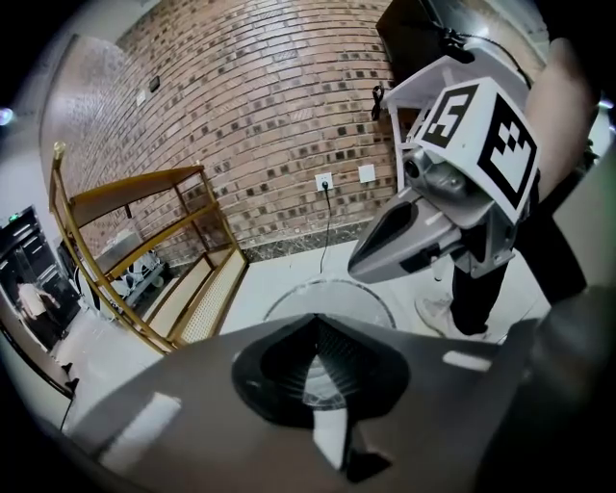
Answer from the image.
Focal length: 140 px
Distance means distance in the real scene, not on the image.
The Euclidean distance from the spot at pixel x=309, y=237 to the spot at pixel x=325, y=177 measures 14.0 inches.
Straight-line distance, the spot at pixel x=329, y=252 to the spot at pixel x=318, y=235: 4.9 inches.
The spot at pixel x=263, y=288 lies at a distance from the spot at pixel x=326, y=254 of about 15.7 inches.
